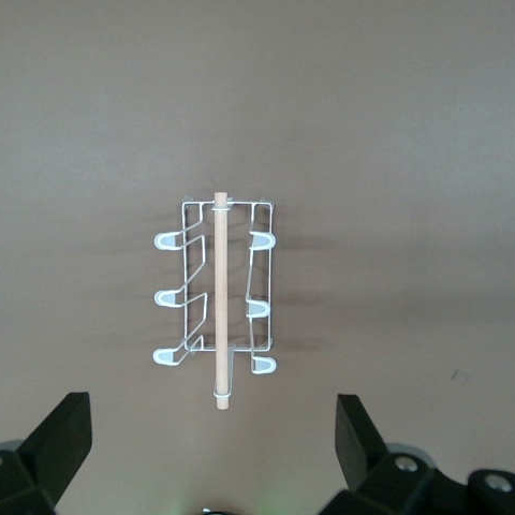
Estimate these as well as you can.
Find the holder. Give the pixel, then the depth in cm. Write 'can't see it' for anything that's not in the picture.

(258,309), 47.9 cm

